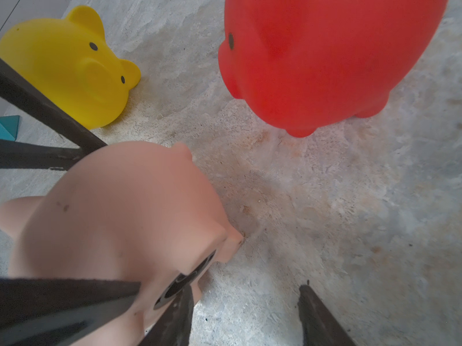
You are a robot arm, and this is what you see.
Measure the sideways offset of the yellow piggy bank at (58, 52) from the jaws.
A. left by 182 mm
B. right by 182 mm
A. left by 182 mm
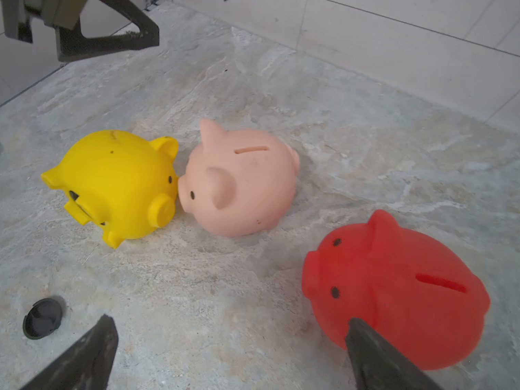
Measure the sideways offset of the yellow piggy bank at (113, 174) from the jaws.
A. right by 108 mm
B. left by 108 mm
B. left by 108 mm
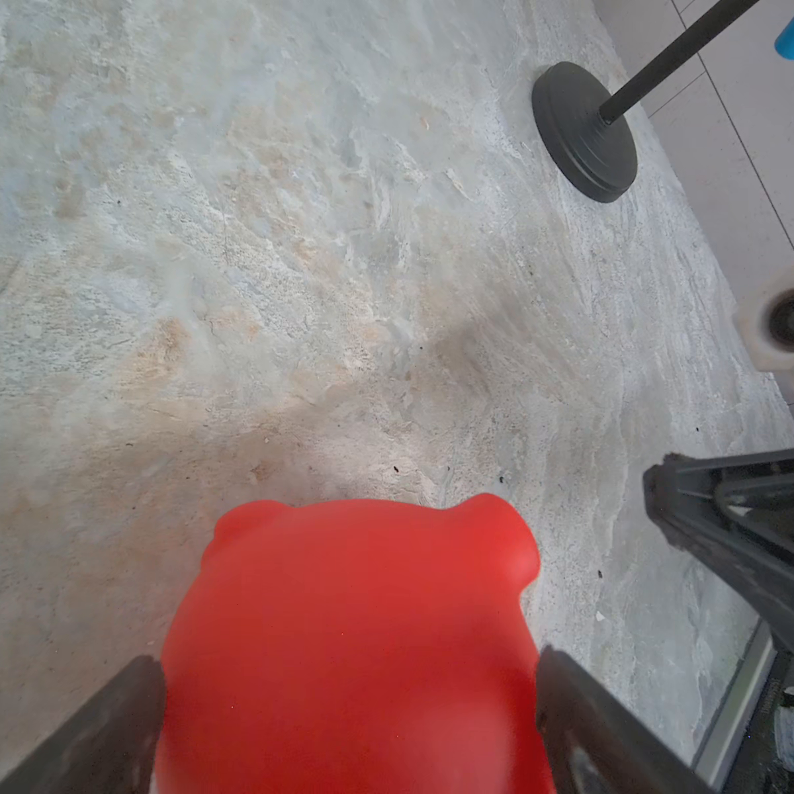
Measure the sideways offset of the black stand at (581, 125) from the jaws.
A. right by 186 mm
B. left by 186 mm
A. right by 186 mm
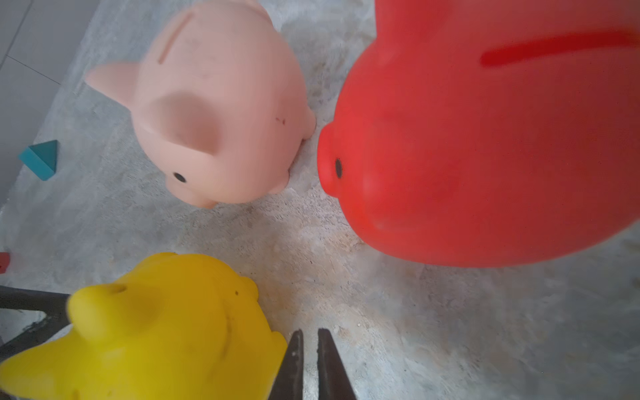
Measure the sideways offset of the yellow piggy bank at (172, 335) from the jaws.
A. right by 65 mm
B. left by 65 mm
B. left by 65 mm
